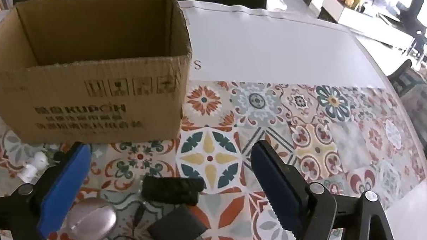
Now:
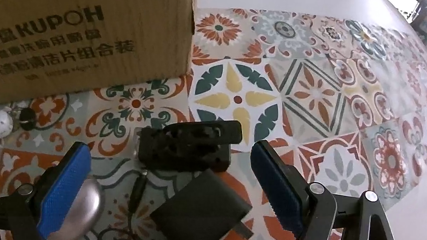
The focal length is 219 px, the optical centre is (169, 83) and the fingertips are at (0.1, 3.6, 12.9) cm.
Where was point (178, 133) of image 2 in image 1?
[166, 182]
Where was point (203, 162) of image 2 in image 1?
[182, 199]
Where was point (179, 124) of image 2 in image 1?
[167, 177]
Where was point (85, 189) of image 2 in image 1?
[104, 211]
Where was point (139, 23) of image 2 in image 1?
[147, 114]
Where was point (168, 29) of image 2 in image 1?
[165, 117]
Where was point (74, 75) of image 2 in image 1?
[99, 134]
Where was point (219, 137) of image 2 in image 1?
[190, 187]
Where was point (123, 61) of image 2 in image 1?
[134, 130]
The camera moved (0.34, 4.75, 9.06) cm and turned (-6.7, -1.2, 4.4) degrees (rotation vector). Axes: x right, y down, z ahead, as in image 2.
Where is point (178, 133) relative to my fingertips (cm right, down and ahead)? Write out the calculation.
Same point in image 1: (166, 182)
Lens distortion: too large to triangulate
Depth by eye ~ 13.5 cm
Right of the camera = (x - centre x) * depth / focal length = (178 - 169) * 13.5 / 219 = 0.6 cm
Down from the camera = (y - centre y) * depth / focal length = (133 - 83) * 13.5 / 219 = 3.1 cm
From the fingertips = (right, down, depth) - fingertips = (0.6, 3.1, 13.5) - (0.1, 3.6, 12.9) = (0.5, -0.5, 0.6) cm
If I closed now, would that point be between the fingertips? maybe
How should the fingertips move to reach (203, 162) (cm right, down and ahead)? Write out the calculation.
Same point in image 1: (182, 199)
Lens distortion: too large to triangulate
Depth by eye ~ 13.9 cm
Right of the camera ~ 2.3 cm
Down from the camera ~ 5.3 cm
From the fingertips = (right, down, depth) - fingertips = (2.3, 5.3, 13.9) - (0.1, 3.6, 12.9) = (2.2, 1.7, 1.0) cm
If I closed now, would that point be between the fingertips? no
